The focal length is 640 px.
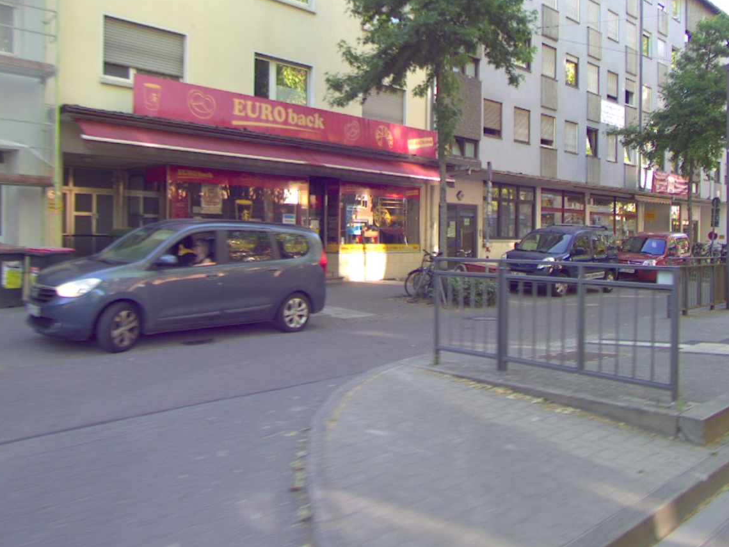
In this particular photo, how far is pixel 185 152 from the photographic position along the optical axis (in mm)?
12730

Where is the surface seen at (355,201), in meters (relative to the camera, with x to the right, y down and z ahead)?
(-0.34, -2.46, 22.43)

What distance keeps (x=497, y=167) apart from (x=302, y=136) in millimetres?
7747

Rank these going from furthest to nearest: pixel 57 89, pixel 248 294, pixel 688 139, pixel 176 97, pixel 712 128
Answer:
pixel 688 139, pixel 712 128, pixel 176 97, pixel 57 89, pixel 248 294

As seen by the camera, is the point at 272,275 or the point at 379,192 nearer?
the point at 272,275

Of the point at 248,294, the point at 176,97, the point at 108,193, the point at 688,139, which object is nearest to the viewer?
the point at 248,294

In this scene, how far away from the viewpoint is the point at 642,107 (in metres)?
32.3

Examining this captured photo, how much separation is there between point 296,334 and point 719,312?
7.09 m

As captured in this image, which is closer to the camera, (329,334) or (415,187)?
(329,334)

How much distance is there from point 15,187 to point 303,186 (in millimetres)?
7188

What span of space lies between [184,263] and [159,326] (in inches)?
68.5

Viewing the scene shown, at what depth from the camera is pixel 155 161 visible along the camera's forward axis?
14044 mm

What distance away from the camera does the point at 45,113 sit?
11.7m

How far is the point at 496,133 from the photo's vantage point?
23268 millimetres

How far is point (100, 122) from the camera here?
1184 cm

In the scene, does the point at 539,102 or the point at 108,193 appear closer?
the point at 108,193

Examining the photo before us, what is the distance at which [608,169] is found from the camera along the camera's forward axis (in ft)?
97.9

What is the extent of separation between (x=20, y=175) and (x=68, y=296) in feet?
15.1

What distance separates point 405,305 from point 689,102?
59.3 feet

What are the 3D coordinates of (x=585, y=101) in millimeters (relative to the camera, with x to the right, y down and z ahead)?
(9617, -7228, 28066)

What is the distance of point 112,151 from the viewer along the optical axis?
13.0m

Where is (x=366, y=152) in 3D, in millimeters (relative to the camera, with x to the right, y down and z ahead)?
(38, -3238, 17530)

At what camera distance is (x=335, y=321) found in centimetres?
1074
